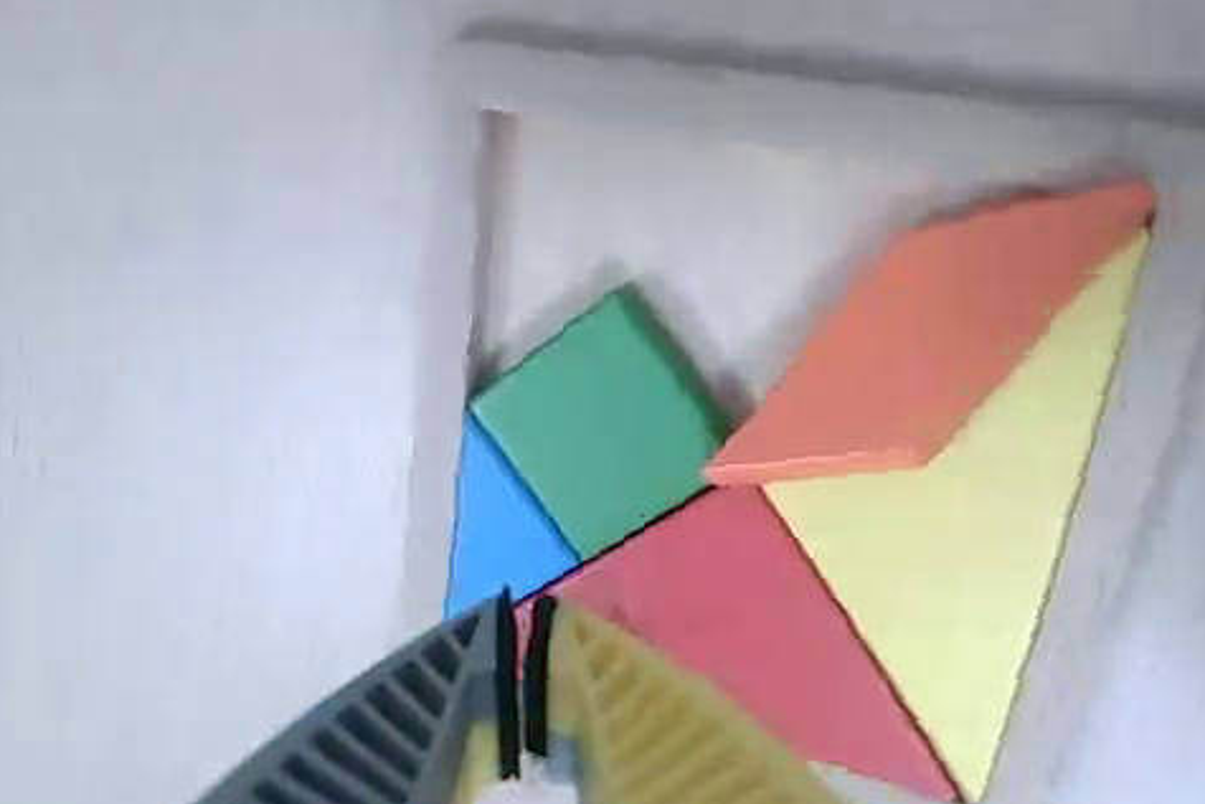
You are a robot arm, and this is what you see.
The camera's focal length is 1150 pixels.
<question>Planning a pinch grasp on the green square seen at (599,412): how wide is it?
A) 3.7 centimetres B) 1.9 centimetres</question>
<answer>A) 3.7 centimetres</answer>
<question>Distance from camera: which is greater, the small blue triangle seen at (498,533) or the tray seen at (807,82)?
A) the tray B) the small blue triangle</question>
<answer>B) the small blue triangle</answer>
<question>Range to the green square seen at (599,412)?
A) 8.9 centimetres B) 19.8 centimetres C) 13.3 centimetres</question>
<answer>B) 19.8 centimetres</answer>
